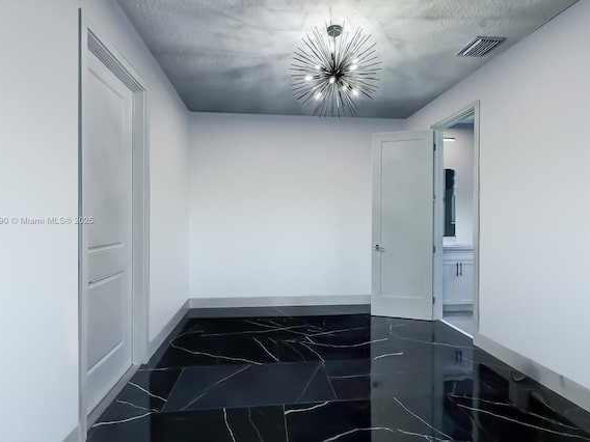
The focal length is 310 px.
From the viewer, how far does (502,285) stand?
2842mm

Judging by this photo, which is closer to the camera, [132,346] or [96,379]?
[96,379]

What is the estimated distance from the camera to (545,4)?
216 centimetres

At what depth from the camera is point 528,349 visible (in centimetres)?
256

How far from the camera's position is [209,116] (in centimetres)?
436

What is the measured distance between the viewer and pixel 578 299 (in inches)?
84.9

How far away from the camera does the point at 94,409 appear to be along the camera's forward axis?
201cm

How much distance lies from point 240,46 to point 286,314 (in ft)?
10.3

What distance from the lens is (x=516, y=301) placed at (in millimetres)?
2680

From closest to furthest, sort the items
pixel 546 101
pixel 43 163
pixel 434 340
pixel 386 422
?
pixel 43 163 < pixel 386 422 < pixel 546 101 < pixel 434 340

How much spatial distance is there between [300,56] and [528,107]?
6.32ft

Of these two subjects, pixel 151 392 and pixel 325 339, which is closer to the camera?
pixel 151 392

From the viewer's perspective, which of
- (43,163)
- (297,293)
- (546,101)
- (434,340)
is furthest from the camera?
(297,293)

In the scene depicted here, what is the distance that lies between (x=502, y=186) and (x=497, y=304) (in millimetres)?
1084

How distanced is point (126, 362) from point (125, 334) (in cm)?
24

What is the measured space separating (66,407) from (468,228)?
5.12m

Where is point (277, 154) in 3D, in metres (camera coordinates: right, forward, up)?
(-0.24, 4.46, 0.95)

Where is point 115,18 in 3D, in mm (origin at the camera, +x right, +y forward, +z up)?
(-1221, 2137, 1383)

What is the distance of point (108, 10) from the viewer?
2.04m

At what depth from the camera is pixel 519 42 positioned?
8.53 feet

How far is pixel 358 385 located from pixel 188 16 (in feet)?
9.90

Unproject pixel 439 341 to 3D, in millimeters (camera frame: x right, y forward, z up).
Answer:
(1509, 3287, -1261)
